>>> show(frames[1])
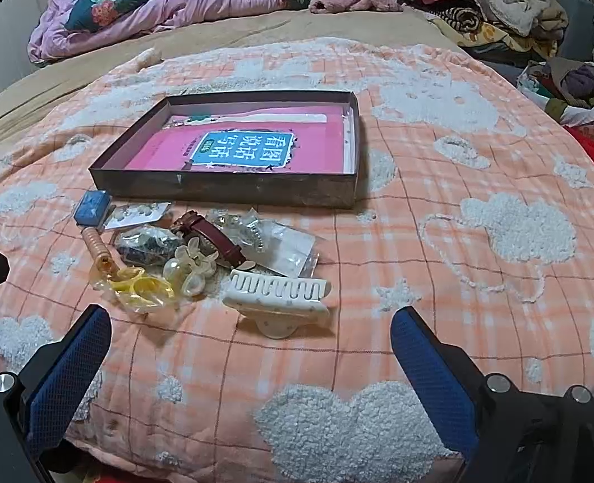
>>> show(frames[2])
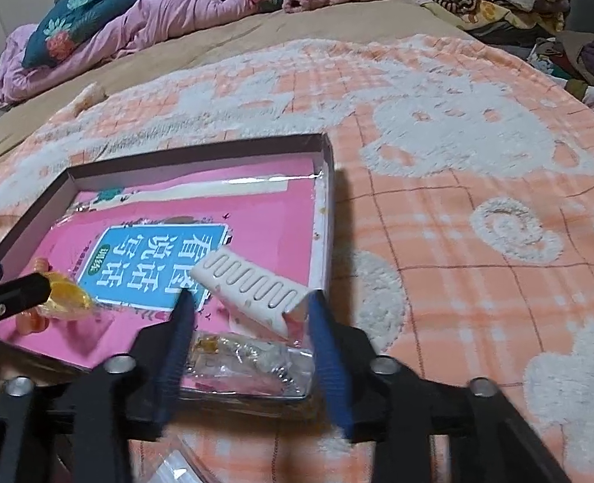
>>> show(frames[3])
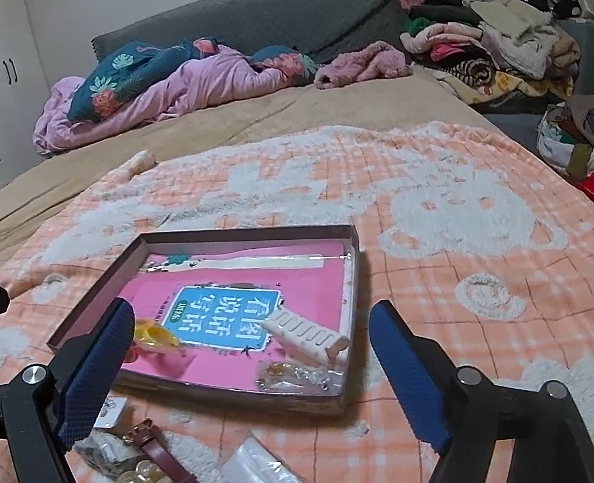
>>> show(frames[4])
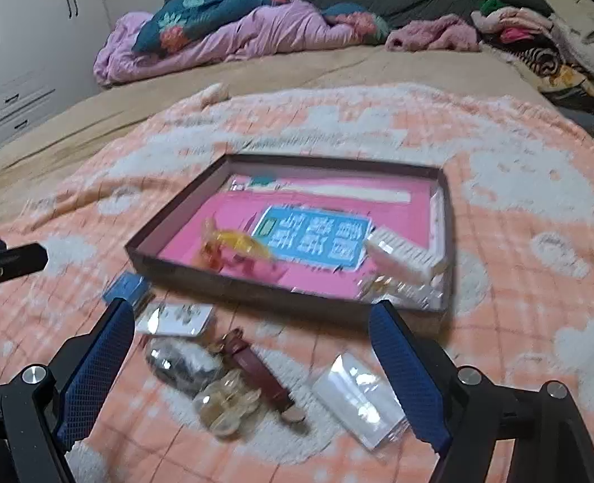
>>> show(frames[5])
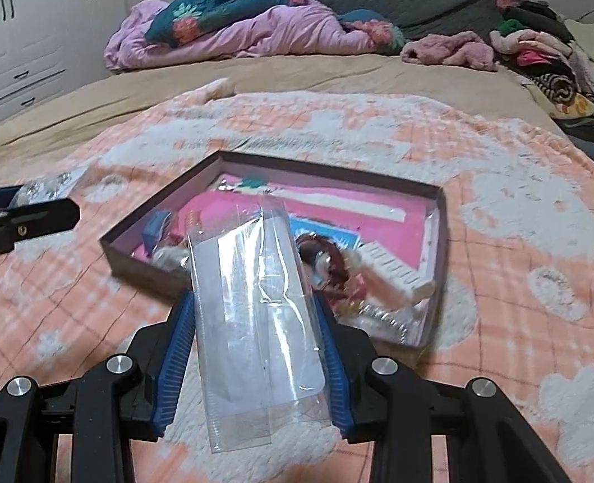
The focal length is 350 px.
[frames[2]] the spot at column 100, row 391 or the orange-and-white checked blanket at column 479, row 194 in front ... spot at column 100, row 391
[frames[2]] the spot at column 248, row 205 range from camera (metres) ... 0.290
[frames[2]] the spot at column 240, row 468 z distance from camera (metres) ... 0.146
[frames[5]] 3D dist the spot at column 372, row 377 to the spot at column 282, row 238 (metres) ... 0.081
